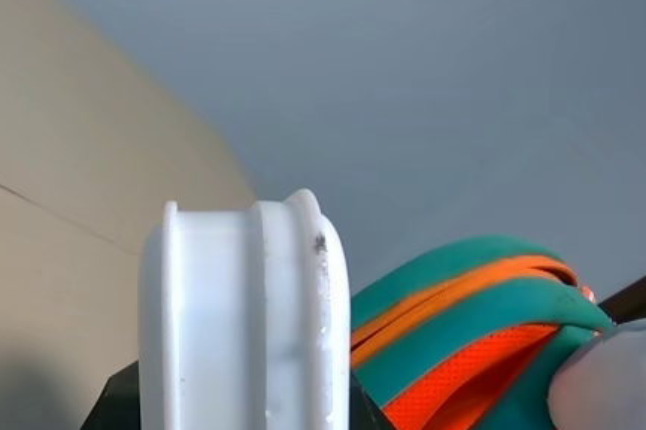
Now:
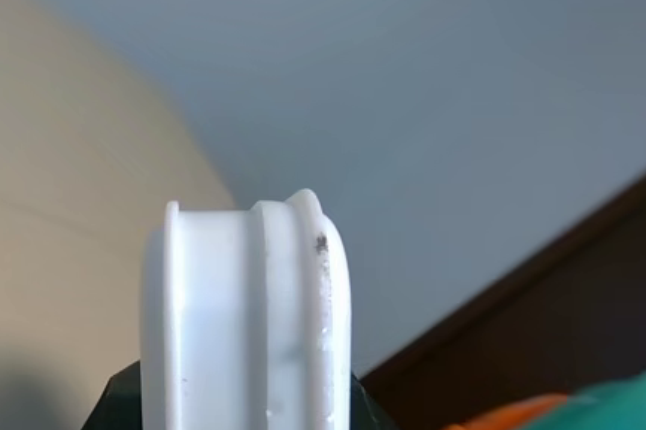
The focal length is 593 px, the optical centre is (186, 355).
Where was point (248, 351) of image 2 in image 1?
moved
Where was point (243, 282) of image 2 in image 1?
moved
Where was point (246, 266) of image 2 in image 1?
moved
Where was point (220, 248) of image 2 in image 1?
moved
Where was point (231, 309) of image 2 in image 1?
moved
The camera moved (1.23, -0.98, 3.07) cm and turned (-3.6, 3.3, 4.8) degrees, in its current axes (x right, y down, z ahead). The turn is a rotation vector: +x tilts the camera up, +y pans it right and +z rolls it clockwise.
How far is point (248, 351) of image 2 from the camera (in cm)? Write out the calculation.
Same point in image 1: it moved, so can't triangulate
Depth by eye ≈ 8.2 cm
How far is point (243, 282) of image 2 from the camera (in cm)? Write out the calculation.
Same point in image 1: it moved, so can't triangulate
Depth by eye ≈ 8.3 cm
